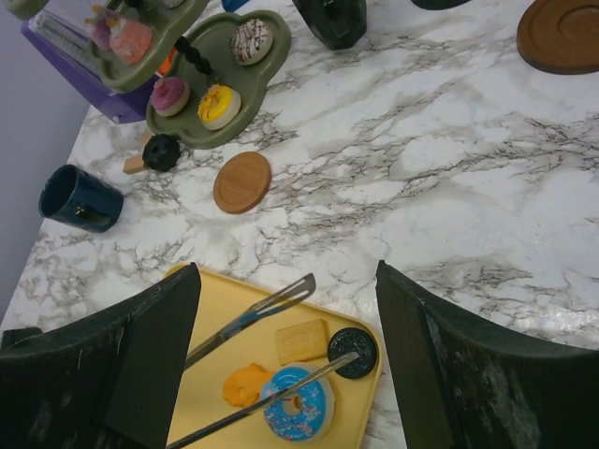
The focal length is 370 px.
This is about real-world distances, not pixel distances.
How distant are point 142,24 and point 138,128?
0.238 metres

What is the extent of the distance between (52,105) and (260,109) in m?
0.524

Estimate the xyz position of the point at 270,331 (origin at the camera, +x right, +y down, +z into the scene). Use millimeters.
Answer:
(-34, 113, 395)

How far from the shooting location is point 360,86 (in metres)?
0.463

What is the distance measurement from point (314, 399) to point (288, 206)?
0.220 m

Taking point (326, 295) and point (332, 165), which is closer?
point (326, 295)

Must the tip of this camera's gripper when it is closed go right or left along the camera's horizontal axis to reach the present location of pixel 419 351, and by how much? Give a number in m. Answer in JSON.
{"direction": "right", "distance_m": 0.037}

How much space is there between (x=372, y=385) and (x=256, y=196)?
0.258 meters

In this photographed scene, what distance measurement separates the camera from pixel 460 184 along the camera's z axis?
360 millimetres

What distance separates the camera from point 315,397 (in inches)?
12.66

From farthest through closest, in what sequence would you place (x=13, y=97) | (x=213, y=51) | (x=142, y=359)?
(x=13, y=97) → (x=213, y=51) → (x=142, y=359)

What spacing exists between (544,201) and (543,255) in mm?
50

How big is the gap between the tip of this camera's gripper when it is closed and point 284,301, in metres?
0.261

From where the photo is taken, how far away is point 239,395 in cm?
37.3

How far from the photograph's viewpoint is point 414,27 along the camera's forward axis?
1.501 ft

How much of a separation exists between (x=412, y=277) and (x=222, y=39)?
524mm

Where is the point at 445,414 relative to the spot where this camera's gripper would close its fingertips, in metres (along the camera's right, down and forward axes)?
(0.037, 0.022, -0.069)

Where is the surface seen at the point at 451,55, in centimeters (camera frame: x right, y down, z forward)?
(17.1, -19.6, 41.7)

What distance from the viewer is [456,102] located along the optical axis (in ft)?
1.292

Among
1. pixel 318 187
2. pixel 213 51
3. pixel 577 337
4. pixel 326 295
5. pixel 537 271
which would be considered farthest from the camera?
pixel 213 51

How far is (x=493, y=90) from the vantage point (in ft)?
1.244

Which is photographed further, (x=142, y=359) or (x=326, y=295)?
(x=326, y=295)

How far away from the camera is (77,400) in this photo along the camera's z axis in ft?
0.225

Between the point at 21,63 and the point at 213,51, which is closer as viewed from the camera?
the point at 213,51

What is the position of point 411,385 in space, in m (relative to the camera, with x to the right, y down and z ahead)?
(0.031, 0.046, 0.104)

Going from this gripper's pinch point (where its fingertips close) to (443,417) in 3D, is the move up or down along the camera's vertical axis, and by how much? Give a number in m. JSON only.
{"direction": "down", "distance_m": 0.023}

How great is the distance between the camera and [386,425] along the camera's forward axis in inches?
12.47
